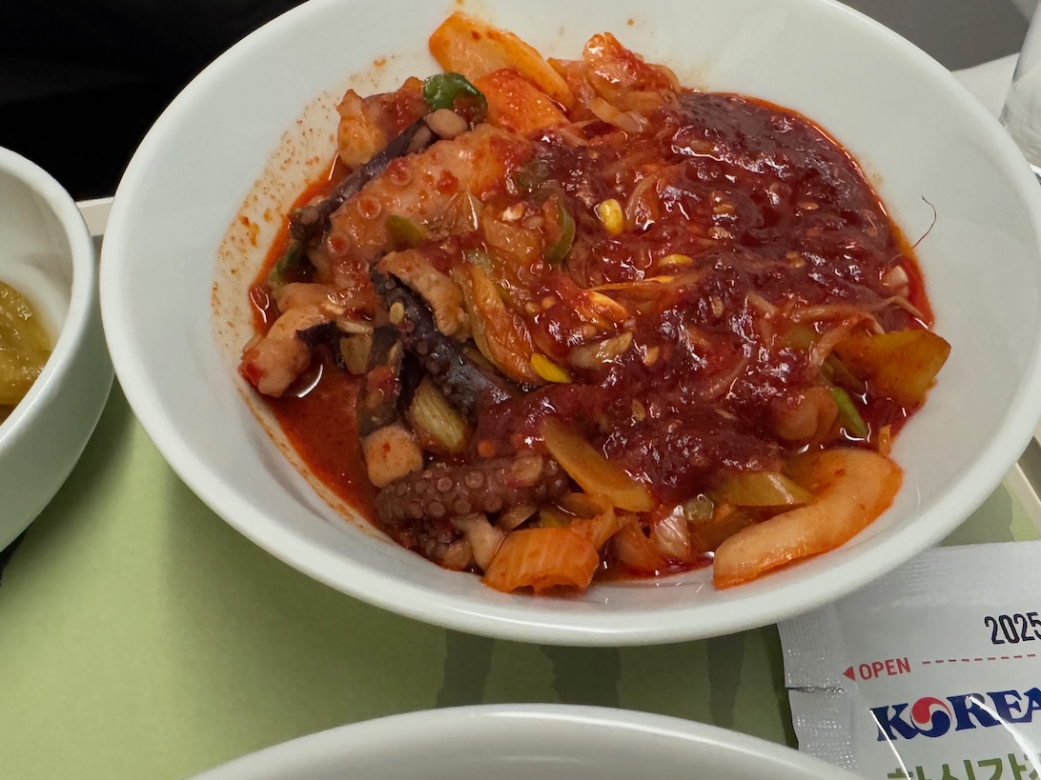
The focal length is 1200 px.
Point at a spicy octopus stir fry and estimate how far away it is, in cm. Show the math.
Position in the image: (590, 322)
Edges: (270, 265), (928, 385)
Span in the image = sqrt((928 - 270)^2 + (385 - 265)^2) = 669 px
Actual span: about 12.1 cm
Depth = focal length * actual span / span in the image = 1200 * 12.1 / 669 = 21.7 cm
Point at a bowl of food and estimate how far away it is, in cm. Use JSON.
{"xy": [581, 296], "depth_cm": 22.1}
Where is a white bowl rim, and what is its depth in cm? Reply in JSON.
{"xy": [585, 616], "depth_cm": 16.5}
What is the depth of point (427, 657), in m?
0.196
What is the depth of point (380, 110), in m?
0.249
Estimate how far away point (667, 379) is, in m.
0.212
